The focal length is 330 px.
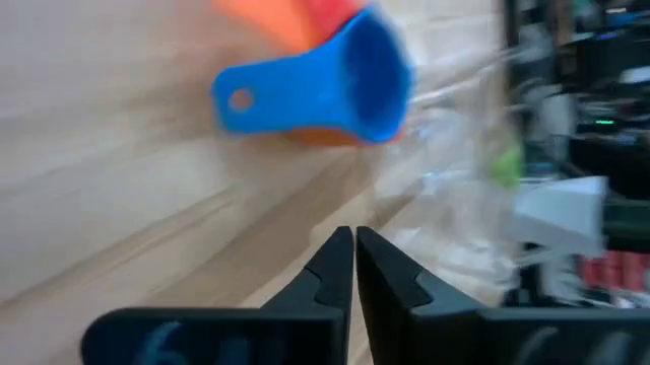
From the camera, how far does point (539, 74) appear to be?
25.82 inches

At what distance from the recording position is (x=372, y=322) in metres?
0.09

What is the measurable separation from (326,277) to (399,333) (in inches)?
0.71

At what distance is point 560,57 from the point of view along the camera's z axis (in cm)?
63.4

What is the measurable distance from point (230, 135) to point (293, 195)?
0.06m

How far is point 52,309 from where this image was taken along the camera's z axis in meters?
0.14

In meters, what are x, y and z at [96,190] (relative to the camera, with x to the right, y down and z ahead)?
(-0.103, 0.002, 0.146)

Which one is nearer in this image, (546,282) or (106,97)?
(106,97)

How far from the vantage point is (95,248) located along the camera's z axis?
0.15 metres

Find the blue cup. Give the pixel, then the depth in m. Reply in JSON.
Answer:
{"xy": [325, 85], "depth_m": 0.169}

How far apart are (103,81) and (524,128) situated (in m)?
0.77

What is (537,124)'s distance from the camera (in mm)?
693

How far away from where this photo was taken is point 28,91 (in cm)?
12.9

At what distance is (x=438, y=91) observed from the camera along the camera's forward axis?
1.338 feet

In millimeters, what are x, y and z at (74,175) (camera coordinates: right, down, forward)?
(-109, -4, 140)

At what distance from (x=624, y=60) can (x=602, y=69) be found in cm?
2.9

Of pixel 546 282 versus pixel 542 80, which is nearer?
pixel 542 80

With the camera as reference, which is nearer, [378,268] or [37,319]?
[378,268]
